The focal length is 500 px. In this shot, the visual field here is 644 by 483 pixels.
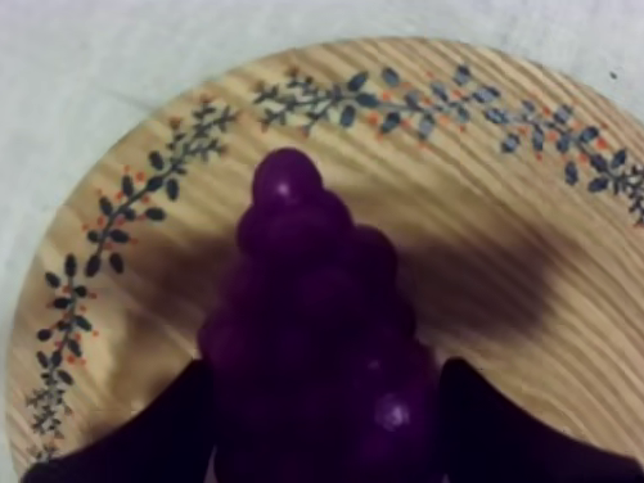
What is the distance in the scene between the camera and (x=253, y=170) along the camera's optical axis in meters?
0.169

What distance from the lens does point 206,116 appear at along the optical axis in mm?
170

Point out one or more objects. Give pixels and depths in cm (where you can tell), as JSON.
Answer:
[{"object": "grapes", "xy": [315, 321]}, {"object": "board", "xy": [526, 193], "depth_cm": 15.9}]

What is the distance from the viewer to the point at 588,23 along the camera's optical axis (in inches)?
6.13

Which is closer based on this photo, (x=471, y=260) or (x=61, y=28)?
(x=471, y=260)

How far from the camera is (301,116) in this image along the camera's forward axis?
0.167 meters

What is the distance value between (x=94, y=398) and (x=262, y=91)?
5.42 inches

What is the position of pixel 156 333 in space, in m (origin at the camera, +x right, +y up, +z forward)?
(-0.063, -0.035, 0.179)

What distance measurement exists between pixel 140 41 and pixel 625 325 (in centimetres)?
22.0

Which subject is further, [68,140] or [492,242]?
[68,140]

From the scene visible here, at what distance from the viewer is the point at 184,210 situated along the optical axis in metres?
0.173

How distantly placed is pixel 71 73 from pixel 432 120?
15.4 cm

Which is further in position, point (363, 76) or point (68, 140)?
point (68, 140)

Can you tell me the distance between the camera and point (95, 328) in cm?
17.9

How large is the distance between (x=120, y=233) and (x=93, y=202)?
17 mm

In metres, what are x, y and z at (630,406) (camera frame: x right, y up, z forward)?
(0.120, -0.064, 0.158)

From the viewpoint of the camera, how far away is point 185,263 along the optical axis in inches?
6.90

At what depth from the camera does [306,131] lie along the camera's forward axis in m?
0.167
